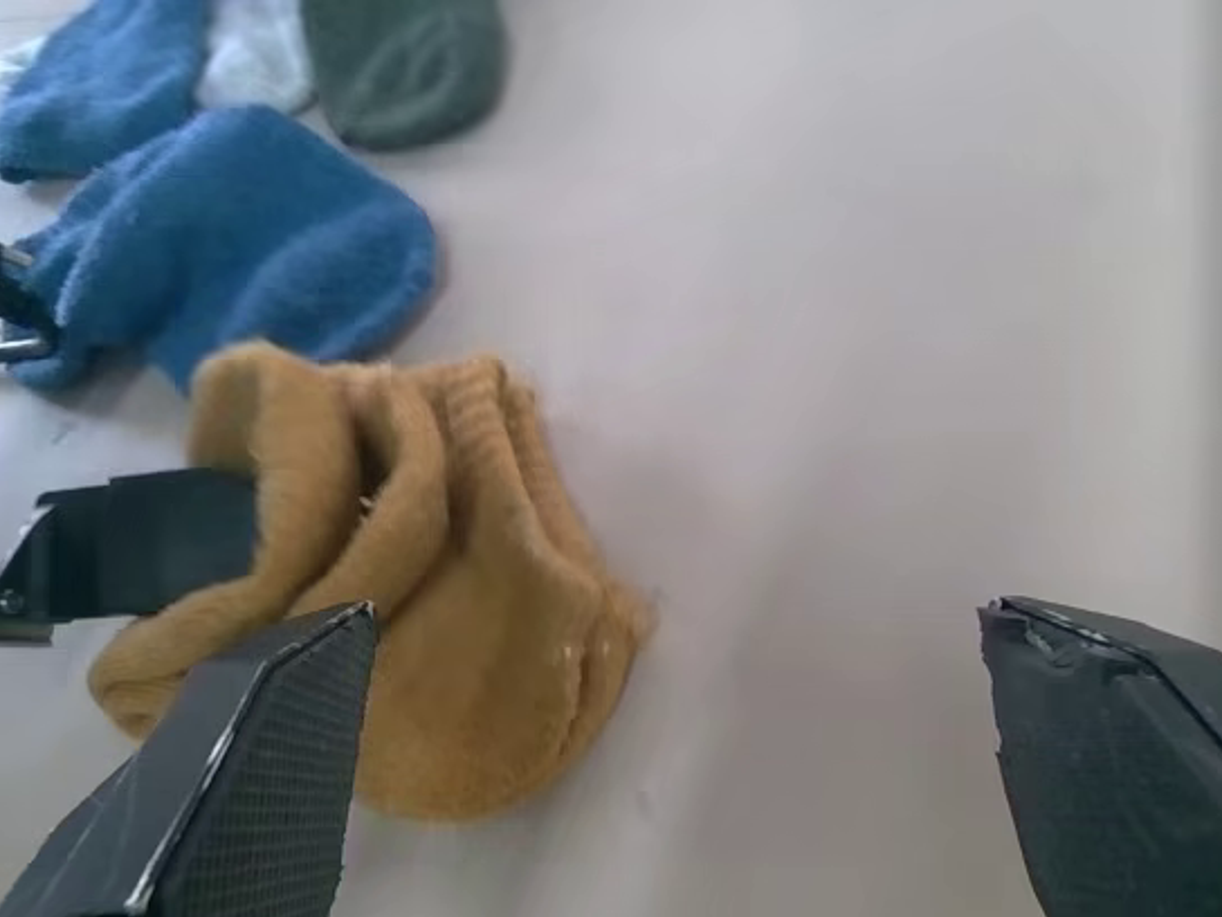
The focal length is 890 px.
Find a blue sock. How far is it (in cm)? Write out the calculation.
Location: (234, 230)
Opposite edges: (22, 277), (423, 212)
Apparent span = √((423 − 22)² + (277 − 212)²) = 406 px
True span ≈ 11.4 cm
Distance from the camera = focal length × true span ÷ apparent span = 890 × 11.4 ÷ 406 = 25.0 cm
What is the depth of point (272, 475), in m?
0.154
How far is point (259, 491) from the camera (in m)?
0.157
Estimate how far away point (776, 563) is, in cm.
16.8
